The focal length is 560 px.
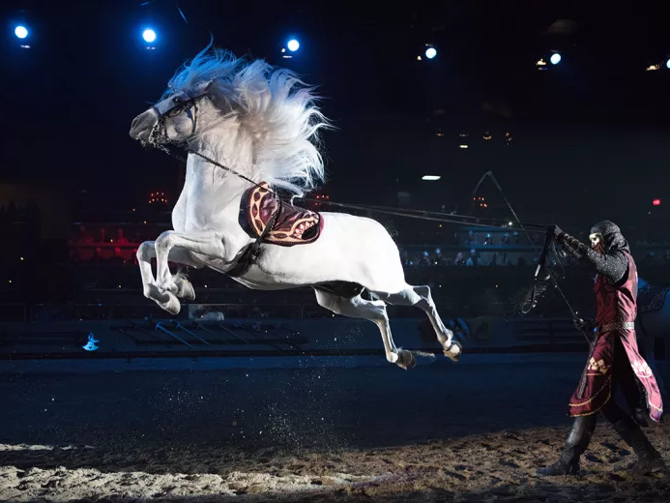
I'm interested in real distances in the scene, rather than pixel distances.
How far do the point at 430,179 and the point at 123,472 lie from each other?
28.3ft

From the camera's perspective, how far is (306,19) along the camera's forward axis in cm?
790

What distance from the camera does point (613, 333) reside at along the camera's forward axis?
3807 millimetres

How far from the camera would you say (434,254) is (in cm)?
1115

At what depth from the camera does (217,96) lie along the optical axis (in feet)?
10.4

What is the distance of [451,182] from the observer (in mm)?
11702

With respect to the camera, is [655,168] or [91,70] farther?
[655,168]

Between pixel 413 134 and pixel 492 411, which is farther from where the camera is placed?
pixel 413 134

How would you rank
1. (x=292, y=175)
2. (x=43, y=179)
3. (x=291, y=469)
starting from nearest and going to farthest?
(x=292, y=175) → (x=291, y=469) → (x=43, y=179)

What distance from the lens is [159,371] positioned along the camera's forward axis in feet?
28.0

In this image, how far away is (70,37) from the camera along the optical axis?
758 centimetres

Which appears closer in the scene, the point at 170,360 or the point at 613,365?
the point at 613,365

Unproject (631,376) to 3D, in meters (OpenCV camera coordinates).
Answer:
(1.98, 0.84, 3.80)

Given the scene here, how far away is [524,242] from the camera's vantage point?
39.1 feet

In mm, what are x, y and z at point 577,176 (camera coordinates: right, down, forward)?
(5075, -1569, 11899)

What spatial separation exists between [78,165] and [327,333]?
5.35 m

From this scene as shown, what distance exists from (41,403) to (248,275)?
499 centimetres

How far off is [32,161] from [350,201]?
5911mm

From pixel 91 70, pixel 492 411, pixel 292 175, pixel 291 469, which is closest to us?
pixel 292 175

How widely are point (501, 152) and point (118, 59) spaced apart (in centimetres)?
717

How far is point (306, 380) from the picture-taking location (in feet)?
26.2

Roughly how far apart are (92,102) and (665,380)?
9.66 metres

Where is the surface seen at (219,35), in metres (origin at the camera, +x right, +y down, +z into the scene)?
(-1.56, -2.92, 7.55)
